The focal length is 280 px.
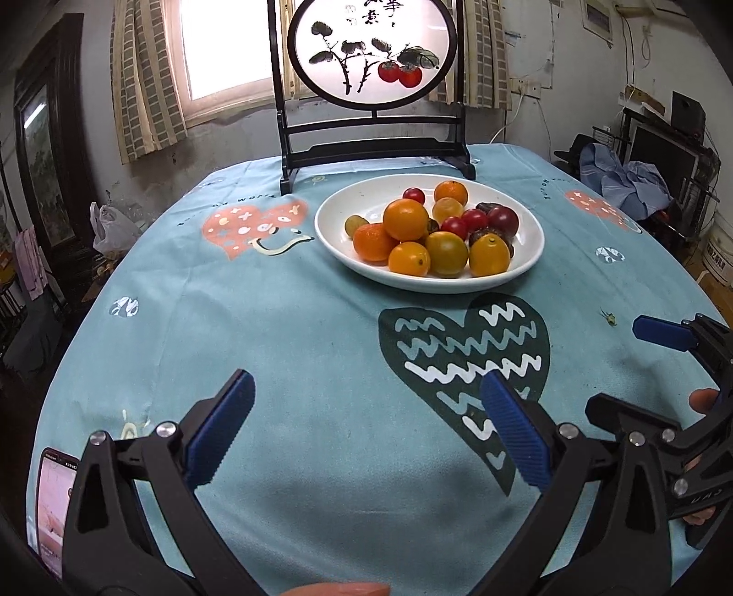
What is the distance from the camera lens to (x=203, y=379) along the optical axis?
0.602ft

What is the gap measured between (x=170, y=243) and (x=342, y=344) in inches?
11.91

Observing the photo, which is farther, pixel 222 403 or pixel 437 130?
pixel 437 130

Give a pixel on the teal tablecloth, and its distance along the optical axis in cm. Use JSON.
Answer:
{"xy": [275, 330], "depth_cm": 22.0}

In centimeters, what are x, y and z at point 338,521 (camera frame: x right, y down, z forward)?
(-1.5, 12.5, 11.4)

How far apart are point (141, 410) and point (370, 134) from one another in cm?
114.8

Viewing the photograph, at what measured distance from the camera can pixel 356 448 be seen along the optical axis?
0.149m

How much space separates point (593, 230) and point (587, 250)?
6.7 centimetres

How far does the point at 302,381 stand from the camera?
0.186 m

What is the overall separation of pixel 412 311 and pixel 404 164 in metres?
0.427

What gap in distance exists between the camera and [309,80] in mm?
407

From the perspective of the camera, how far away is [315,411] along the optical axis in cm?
16.8

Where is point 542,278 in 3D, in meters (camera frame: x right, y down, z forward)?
(0.184, -0.013, 0.254)

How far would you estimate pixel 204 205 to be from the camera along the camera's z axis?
0.422 m

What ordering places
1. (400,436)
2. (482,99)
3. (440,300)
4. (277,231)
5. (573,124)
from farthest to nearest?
(573,124) → (482,99) → (277,231) → (440,300) → (400,436)

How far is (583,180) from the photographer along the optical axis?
83.7 cm

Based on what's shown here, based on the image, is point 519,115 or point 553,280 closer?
point 553,280

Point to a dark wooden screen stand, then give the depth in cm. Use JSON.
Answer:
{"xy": [374, 151], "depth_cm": 49.5}

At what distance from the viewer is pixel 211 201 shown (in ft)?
1.432
